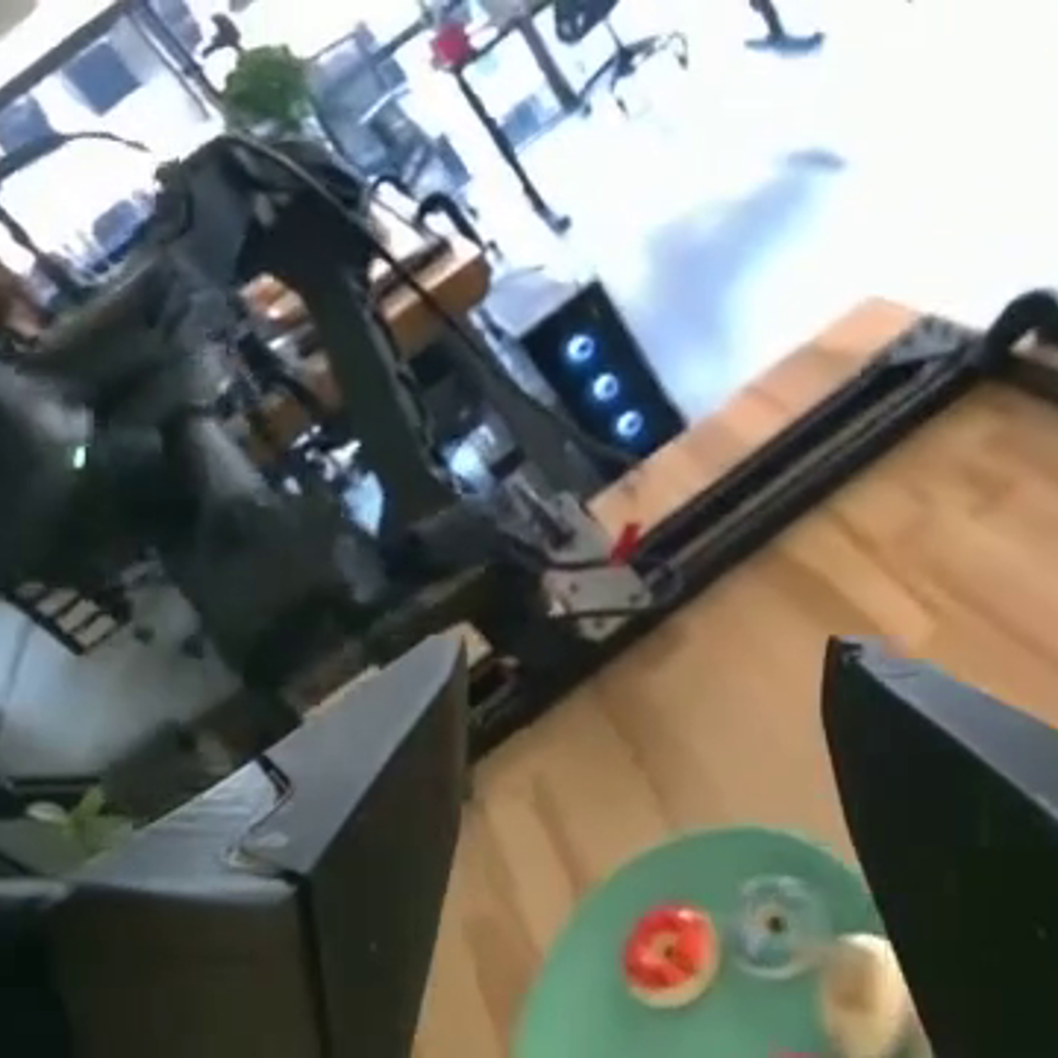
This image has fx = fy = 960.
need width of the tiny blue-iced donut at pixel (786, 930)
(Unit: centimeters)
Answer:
roughly 4.5 cm
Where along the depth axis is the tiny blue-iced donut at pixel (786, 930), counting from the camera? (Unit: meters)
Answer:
Its depth is about 0.438 m.
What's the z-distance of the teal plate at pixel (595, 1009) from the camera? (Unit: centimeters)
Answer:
About 47.5 cm.
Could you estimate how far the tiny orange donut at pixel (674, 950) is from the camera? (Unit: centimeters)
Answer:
The depth is 46.1 cm.
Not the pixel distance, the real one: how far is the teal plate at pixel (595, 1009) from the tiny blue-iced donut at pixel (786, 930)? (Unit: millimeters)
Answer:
About 109 mm apart.
